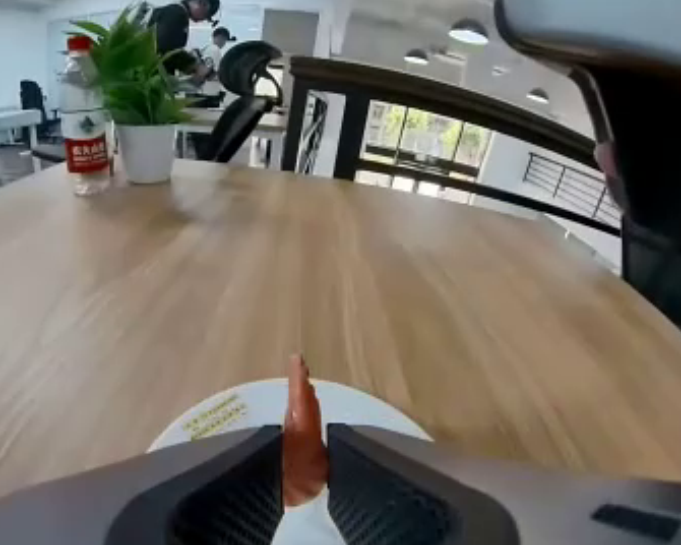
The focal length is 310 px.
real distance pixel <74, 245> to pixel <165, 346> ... 19.9 cm.
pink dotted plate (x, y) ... Can't see any pink dotted plate.
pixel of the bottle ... <86, 133>
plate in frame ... Yes.
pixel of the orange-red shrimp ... <305, 430>
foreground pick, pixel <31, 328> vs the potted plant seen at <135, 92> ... Pixel <31, 328>.
